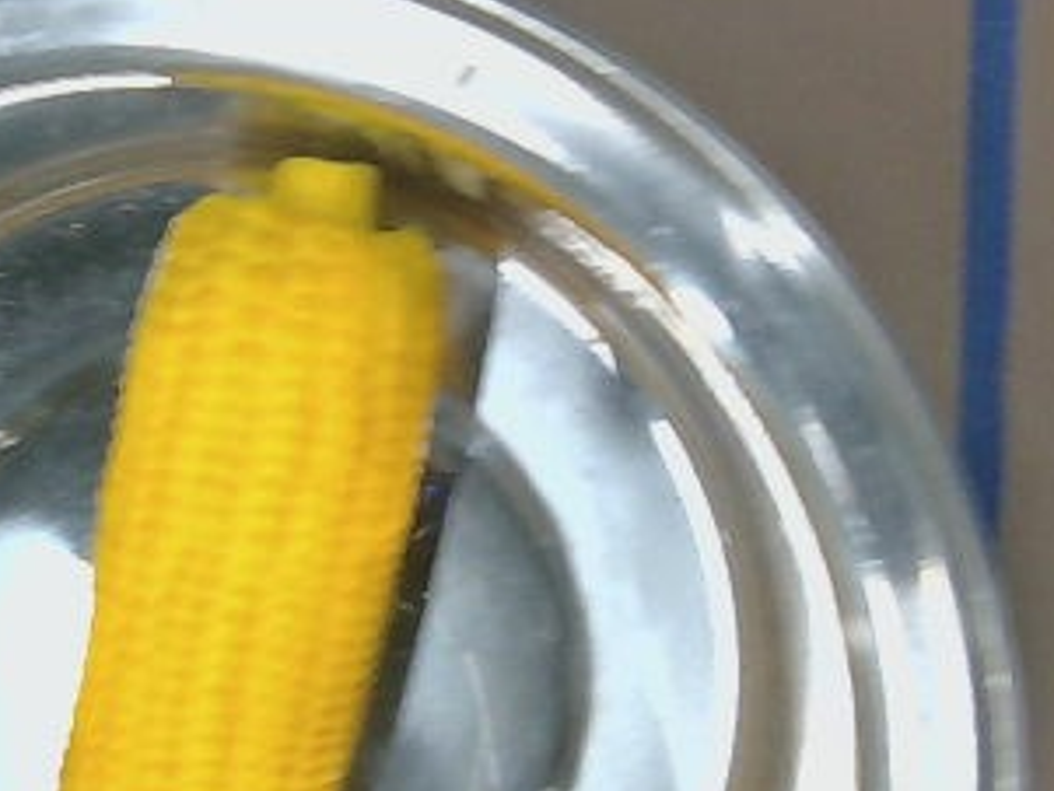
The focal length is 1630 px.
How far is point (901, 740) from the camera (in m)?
0.25
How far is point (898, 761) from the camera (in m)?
0.25
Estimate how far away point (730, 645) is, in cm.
31.1
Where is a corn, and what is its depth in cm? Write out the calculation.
Pixel: (278, 397)
Endpoints: (86, 678), (353, 731)
Apparent span = √((353 − 86)² + (731 − 678)²) = 272 px
Actual span ≈ 4.8 cm
Distance from the camera = focal length × actual span ÷ apparent span = 1630 × 4.8 ÷ 272 = 28.8 cm
